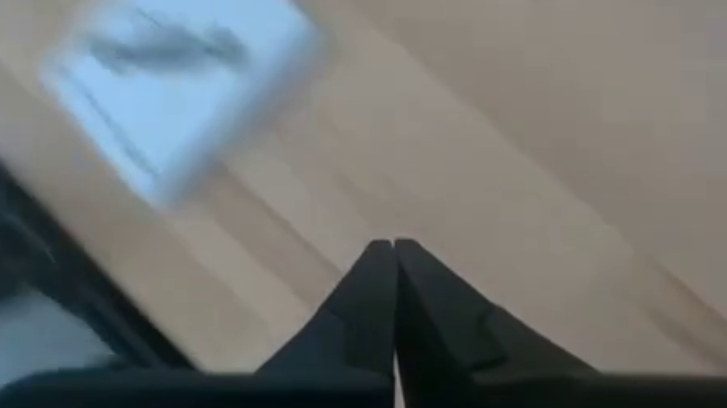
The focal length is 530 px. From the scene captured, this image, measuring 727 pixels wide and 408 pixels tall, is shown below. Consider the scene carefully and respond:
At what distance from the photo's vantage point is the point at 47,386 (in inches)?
1.37

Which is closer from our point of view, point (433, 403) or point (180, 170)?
point (433, 403)

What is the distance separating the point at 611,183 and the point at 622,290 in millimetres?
43

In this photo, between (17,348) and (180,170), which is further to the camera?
(17,348)

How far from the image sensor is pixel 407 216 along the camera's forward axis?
0.231 meters

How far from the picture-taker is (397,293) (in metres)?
0.081

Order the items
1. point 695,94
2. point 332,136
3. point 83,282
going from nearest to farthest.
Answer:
point 695,94
point 332,136
point 83,282

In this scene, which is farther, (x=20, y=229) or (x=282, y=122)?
(x=20, y=229)

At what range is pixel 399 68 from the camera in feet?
0.728

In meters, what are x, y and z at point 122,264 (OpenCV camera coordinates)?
(-0.127, 0.032, 0.274)

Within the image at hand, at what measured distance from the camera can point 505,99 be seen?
21.3 centimetres

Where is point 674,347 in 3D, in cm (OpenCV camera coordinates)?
(12.1, 5.5, 21.2)

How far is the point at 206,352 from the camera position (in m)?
0.268

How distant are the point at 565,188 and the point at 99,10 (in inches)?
9.22

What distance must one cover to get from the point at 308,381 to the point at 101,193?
0.887 feet

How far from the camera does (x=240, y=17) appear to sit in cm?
22.4

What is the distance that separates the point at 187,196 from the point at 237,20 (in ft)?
0.292

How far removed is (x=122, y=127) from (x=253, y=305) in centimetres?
10.6

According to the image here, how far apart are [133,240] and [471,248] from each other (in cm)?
17.0

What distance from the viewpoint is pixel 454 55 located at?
0.707 feet

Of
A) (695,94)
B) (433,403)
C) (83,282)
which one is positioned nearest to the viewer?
(433,403)

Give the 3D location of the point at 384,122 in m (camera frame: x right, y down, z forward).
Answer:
(0.009, -0.035, 0.227)

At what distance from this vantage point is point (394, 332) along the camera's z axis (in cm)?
6.9
